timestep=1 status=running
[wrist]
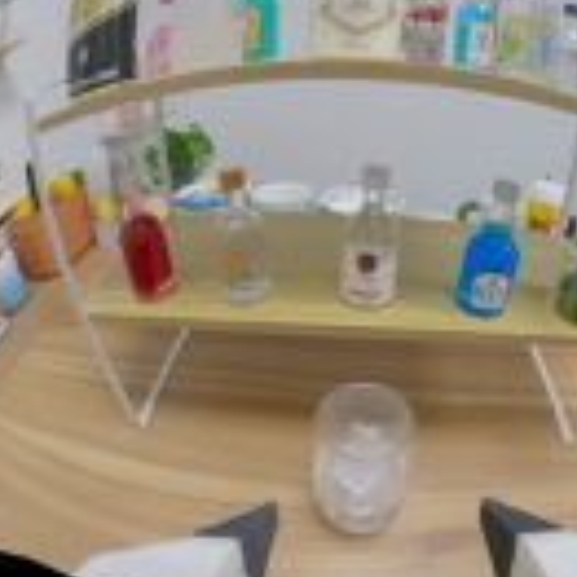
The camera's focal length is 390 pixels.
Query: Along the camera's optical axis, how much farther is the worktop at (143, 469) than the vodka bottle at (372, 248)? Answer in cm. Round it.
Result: 10
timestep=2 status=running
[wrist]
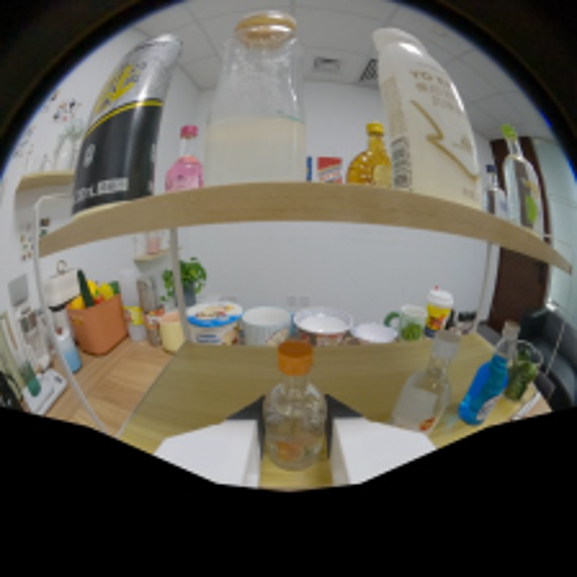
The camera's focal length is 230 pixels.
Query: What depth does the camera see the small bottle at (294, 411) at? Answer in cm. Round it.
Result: 11
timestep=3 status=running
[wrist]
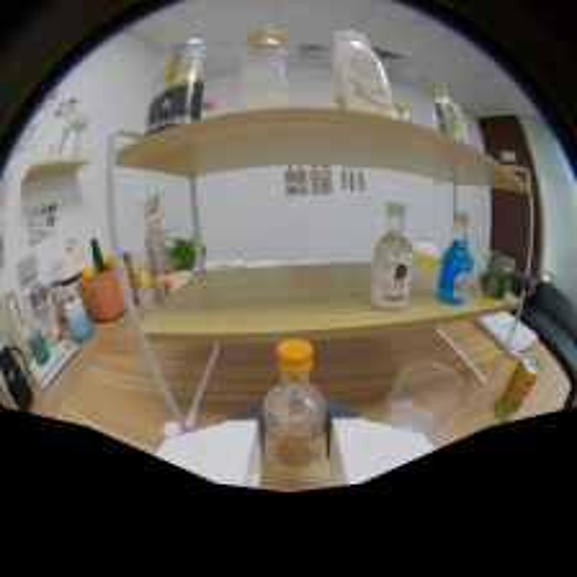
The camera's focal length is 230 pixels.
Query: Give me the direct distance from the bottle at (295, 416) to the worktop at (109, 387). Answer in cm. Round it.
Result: 40
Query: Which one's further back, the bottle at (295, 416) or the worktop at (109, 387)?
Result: worktop
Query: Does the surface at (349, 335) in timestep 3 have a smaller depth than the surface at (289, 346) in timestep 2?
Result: No.
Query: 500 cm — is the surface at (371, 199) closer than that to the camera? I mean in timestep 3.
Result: Yes.
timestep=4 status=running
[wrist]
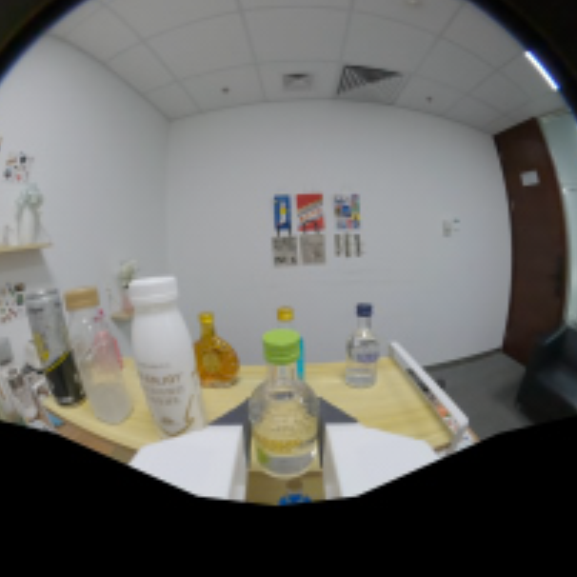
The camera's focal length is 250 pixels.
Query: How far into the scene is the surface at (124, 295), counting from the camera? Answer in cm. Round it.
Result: 130
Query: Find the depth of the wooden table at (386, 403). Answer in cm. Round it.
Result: 23
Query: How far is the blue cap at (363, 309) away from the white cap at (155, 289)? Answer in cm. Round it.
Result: 21
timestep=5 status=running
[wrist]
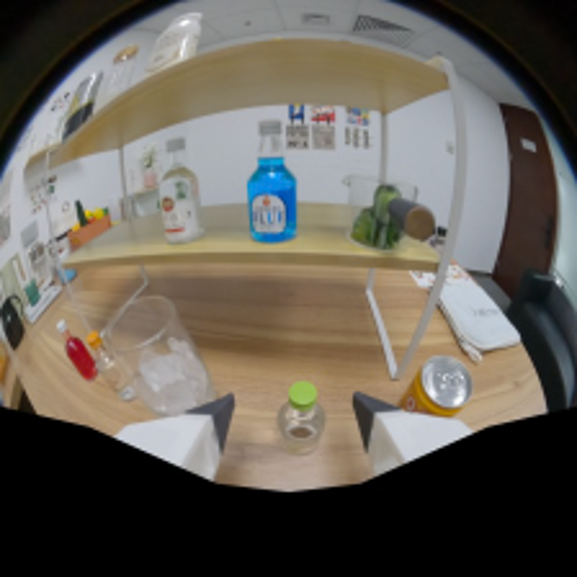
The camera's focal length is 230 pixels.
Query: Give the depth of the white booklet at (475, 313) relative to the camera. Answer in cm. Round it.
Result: 30
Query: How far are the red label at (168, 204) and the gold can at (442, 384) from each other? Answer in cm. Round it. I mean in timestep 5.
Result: 26
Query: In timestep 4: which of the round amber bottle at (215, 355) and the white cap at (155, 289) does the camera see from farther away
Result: round amber bottle
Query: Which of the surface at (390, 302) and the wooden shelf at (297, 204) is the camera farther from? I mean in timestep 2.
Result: surface at (390, 302)
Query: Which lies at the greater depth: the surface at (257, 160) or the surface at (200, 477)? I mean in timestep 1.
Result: surface at (257, 160)
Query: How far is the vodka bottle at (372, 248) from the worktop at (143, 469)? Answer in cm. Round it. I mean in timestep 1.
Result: 31
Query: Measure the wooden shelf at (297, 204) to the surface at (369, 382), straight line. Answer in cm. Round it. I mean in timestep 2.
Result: 22
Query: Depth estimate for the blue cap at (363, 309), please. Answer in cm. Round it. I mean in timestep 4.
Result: 27
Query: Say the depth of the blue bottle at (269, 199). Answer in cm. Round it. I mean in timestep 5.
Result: 16
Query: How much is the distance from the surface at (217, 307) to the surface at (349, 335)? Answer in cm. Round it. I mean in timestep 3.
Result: 13
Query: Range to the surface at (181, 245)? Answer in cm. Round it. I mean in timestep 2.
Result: 169
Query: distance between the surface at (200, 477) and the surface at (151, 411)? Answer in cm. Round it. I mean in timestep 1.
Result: 11
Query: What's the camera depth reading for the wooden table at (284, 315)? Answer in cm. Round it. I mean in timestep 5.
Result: 35
